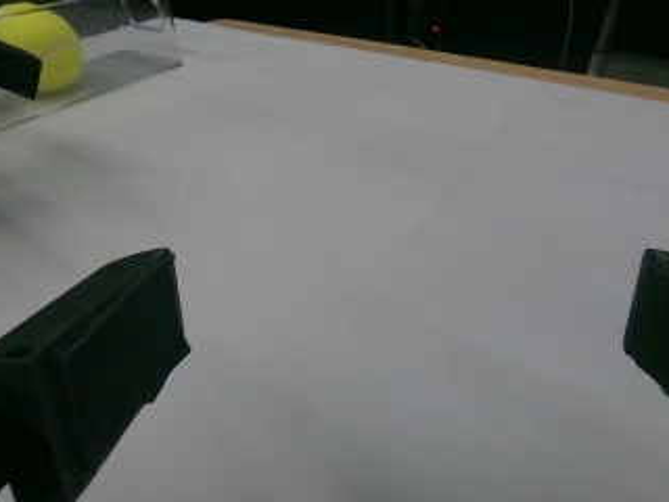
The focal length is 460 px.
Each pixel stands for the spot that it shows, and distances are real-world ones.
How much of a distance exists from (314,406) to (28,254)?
0.170 metres

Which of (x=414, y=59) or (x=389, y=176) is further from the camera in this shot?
(x=414, y=59)

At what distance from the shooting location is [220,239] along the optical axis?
233mm

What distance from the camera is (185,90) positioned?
0.401 meters

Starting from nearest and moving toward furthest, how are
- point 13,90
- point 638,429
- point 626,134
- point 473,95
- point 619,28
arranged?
point 638,429, point 13,90, point 626,134, point 473,95, point 619,28

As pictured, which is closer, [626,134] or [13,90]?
[13,90]

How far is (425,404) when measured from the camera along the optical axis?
0.154 meters

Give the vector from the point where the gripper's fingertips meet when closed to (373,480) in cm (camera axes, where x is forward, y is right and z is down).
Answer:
(2.5, -0.5, 6.3)

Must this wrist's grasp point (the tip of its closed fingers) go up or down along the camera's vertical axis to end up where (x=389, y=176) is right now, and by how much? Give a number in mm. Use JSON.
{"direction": "up", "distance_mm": 51}

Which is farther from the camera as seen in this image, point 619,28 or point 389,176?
point 619,28

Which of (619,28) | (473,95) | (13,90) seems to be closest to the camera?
(13,90)

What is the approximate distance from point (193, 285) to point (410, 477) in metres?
0.124

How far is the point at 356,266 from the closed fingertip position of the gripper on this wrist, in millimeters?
100

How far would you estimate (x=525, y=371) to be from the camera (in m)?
0.161

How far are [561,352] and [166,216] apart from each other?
20.4 centimetres

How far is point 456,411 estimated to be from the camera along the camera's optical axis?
15.1 cm

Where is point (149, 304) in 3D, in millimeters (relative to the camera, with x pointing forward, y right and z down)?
(78, -31, 9)

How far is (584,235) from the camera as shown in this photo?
0.219 metres

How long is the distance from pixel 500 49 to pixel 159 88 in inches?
59.24

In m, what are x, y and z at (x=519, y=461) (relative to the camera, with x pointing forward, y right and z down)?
(0.137, 0.057, 0.065)

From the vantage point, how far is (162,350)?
0.082 m

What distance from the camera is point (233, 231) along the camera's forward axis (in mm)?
239

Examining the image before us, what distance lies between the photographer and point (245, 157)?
300mm

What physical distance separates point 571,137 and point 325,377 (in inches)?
9.79

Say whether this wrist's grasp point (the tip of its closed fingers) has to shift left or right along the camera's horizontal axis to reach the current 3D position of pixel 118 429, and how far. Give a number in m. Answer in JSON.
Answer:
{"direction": "left", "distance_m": 0.049}

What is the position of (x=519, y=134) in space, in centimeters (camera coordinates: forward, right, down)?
(30.7, 12.9, -8.1)

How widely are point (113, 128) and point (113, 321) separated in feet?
1.057
